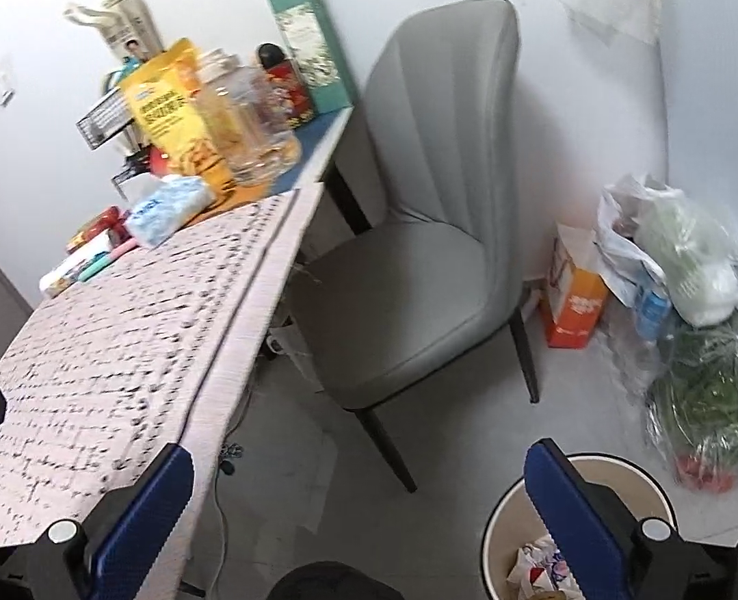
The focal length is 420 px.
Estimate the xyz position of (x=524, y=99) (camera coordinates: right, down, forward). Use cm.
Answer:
(35.8, -46.5, 84.5)

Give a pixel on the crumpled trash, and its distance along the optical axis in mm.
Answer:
(546, 583), 511 mm

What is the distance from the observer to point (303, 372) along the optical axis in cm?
131.1

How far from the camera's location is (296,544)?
916 mm

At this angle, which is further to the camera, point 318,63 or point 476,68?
point 318,63

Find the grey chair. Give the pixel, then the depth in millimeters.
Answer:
(426, 265), 820 millimeters

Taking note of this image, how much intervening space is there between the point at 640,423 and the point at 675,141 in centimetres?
67.8

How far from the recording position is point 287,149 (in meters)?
0.619

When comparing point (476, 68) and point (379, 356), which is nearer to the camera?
point (476, 68)

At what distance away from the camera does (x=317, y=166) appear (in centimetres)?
59.6

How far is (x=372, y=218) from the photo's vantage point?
1040 mm

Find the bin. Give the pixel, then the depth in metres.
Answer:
[498, 539], 0.443 metres

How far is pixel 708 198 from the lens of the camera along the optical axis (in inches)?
26.44

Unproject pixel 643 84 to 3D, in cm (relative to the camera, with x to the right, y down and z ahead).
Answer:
(65.0, -52.0, 74.3)

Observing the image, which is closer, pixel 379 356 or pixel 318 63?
pixel 379 356

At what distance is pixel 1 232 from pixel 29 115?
68.8cm

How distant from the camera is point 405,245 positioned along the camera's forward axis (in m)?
0.900

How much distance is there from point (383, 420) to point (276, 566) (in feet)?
1.603

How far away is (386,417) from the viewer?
111.1 centimetres

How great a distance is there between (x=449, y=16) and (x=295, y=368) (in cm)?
114.2
